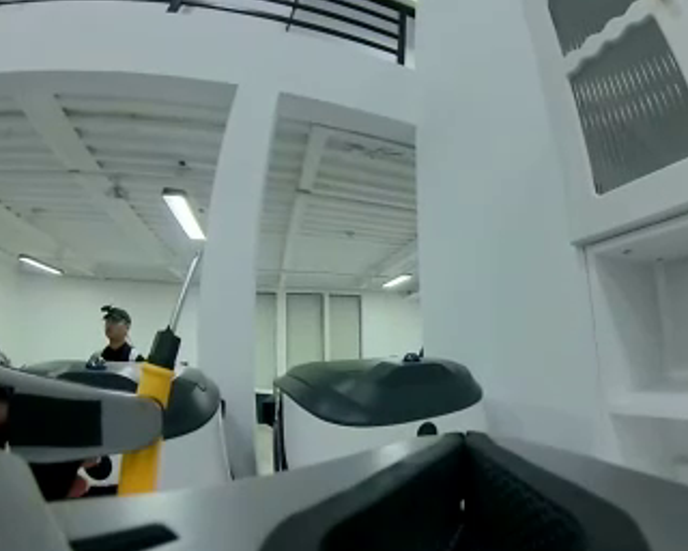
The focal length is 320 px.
[request] Range to the spot at pixel [231, 250]? I need it in inches.
[reply] 59.2 inches
[request] How far away does the spot at pixel [480, 48] sit from the point where this was shot? I need it in inches.
[reply] 46.3 inches
[request] The spot at pixel [480, 48] to the spot at pixel [231, 250], how far? I need it in inches.
[reply] 55.9 inches
[request] how far away is the spot at pixel [633, 493] from the spot at pixel [551, 338]
I need it in inches.
[reply] 34.1 inches
[request] depth of the spot at pixel [633, 493]
I need it in inches.
[reply] 1.8 inches
[request] What's the as-the-crow-flies distance from the spot at pixel [648, 420] to the spot at pixel [510, 239]? I need it in inches.
[reply] 27.4 inches
